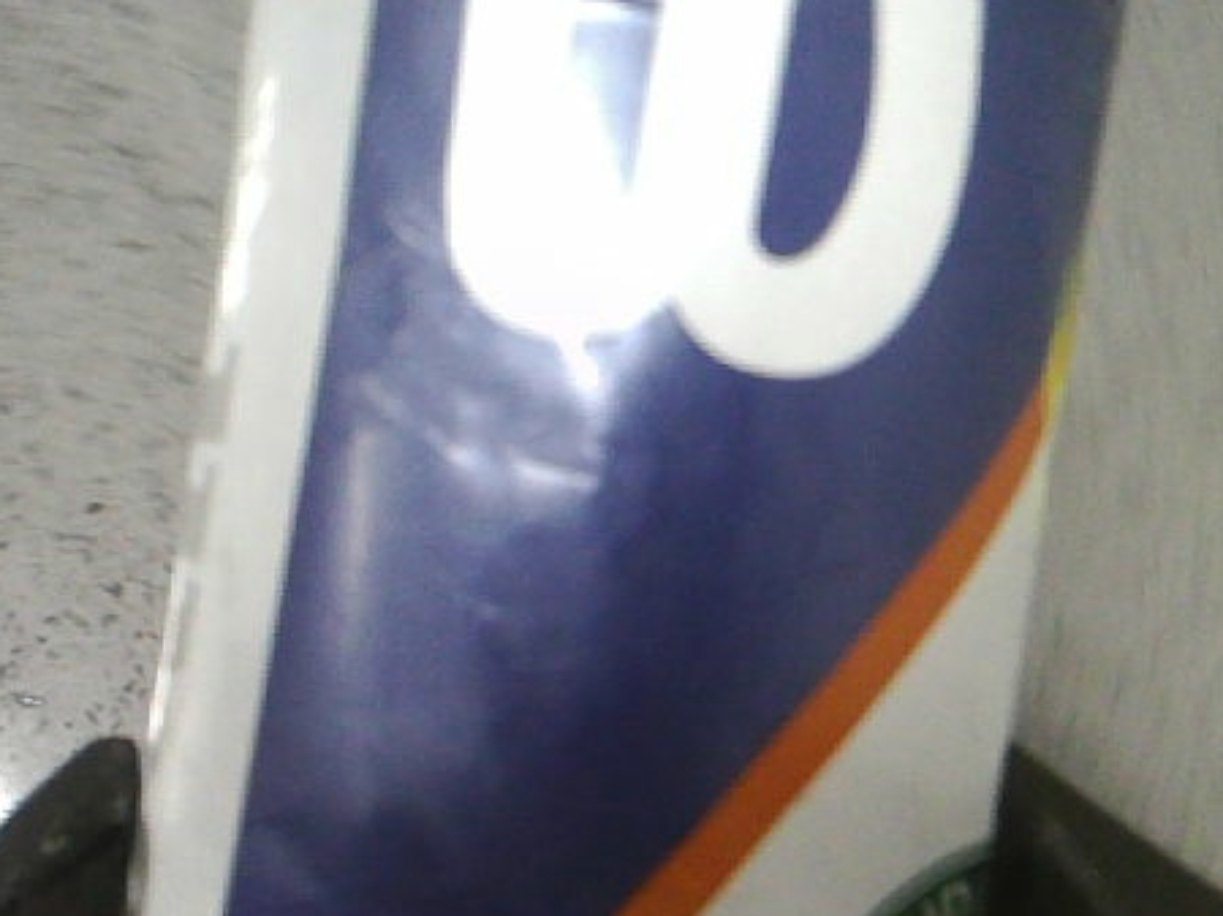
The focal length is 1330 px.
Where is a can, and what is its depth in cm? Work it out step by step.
Pixel: (585, 689)
Edges: (206, 426), (1034, 545)
Apparent size = √((1034 - 206)² + (545 - 426)²) = 837 px
Real size ≈ 5.0 cm
Distance = focal length · real size / apparent size = 1330 · 5.0 / 837 = 7.9 cm
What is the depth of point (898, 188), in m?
0.07
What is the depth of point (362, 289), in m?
0.07
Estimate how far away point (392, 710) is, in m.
0.07
